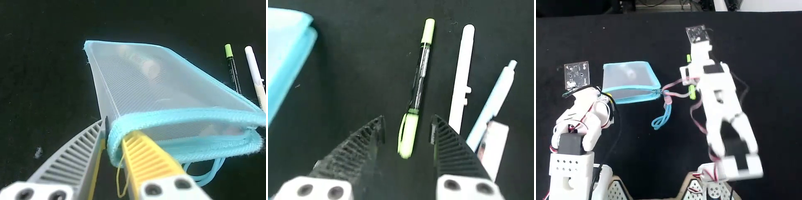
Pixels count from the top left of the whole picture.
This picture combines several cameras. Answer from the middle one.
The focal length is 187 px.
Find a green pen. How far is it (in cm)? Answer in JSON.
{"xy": [416, 100], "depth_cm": 19.1}
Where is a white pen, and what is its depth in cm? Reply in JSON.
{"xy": [461, 79], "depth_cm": 19.2}
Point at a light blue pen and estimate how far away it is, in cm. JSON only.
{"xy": [492, 104], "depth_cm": 19.0}
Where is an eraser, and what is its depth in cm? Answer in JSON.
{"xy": [490, 144], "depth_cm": 17.9}
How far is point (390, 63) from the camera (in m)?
0.197
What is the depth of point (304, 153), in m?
0.190
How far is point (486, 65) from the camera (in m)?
0.199
